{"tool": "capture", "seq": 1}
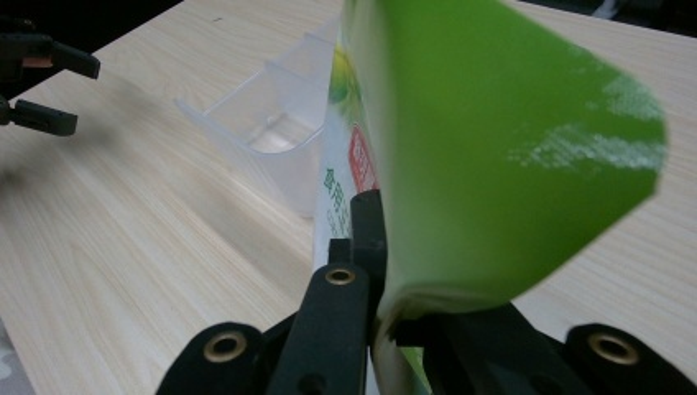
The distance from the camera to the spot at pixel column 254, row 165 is 24.7 centimetres.
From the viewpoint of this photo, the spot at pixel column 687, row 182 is 26.4 centimetres away.
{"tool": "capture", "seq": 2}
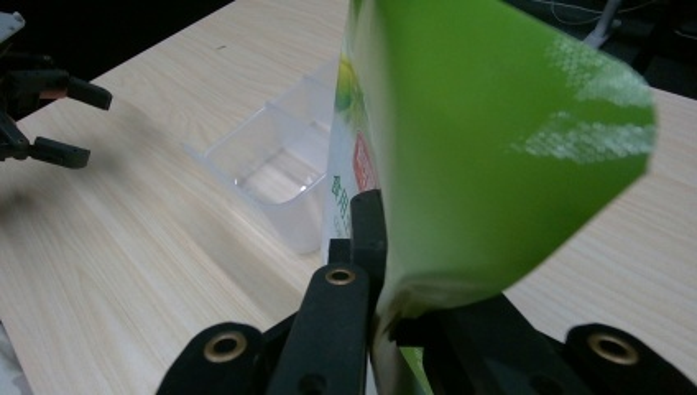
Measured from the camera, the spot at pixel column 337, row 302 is 6.7 centimetres away.
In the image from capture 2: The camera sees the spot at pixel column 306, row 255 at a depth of 31.4 centimetres.
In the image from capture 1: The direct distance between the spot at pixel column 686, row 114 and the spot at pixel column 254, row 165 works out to 35.7 centimetres.
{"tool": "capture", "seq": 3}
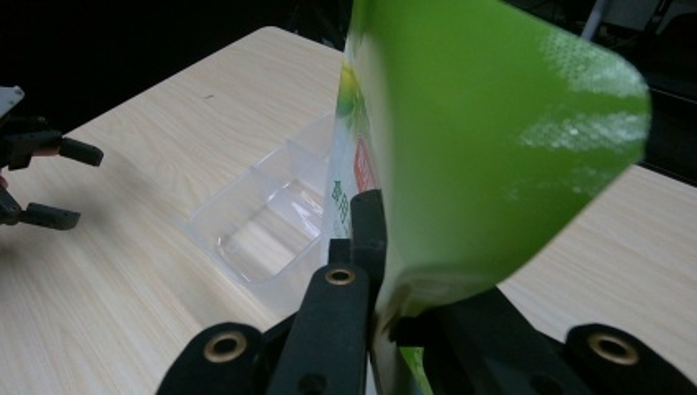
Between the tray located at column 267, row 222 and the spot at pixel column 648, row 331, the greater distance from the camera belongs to the tray located at column 267, row 222.
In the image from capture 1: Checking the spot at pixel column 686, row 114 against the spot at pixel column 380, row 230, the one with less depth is the spot at pixel column 380, row 230.
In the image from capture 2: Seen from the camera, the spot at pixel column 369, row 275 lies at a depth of 8.2 centimetres.
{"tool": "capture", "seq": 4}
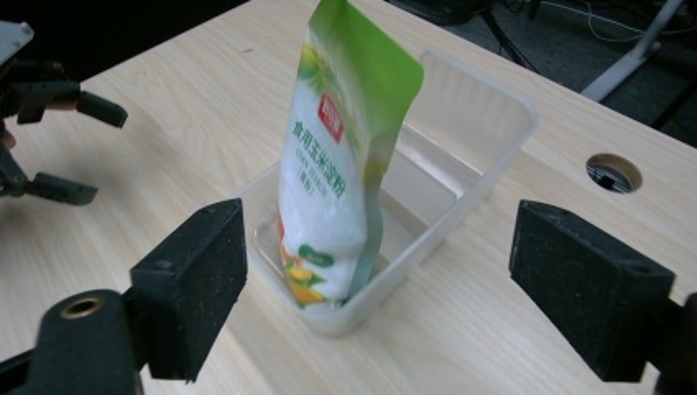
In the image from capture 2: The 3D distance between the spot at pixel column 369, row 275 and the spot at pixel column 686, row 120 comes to 43.5 centimetres.
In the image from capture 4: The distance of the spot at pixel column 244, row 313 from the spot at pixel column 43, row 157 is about 31.4 centimetres.
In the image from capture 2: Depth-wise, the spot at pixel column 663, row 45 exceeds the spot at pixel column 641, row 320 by 75.1 centimetres.
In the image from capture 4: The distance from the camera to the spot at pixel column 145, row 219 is 34.4 centimetres.
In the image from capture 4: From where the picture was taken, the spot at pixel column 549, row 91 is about 40.7 centimetres away.
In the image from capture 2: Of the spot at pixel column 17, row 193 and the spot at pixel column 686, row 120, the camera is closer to the spot at pixel column 686, row 120.
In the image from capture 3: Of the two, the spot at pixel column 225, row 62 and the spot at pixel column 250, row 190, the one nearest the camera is the spot at pixel column 250, row 190.
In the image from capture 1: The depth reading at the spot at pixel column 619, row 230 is 25.0 centimetres.
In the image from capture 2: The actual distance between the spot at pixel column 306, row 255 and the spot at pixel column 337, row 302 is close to 25.1 centimetres.
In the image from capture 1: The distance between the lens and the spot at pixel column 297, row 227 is 29.0 centimetres.
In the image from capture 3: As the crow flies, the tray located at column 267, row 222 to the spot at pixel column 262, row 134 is 15.4 centimetres.
